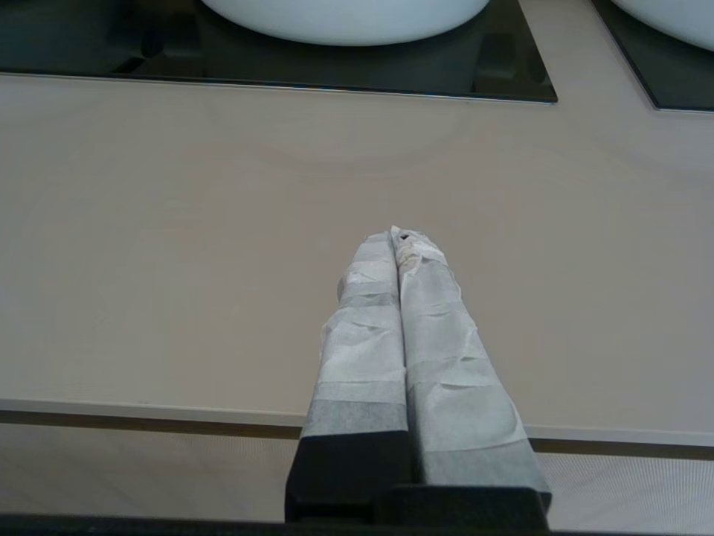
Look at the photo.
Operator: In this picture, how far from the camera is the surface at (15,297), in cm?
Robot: 24.9 centimetres
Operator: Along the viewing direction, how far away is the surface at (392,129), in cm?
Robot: 34.2 centimetres
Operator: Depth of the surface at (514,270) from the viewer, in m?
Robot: 0.271 metres
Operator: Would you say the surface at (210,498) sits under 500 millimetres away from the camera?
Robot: yes
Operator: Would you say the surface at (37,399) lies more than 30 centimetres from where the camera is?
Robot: no
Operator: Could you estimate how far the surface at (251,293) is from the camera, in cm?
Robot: 25.5 centimetres
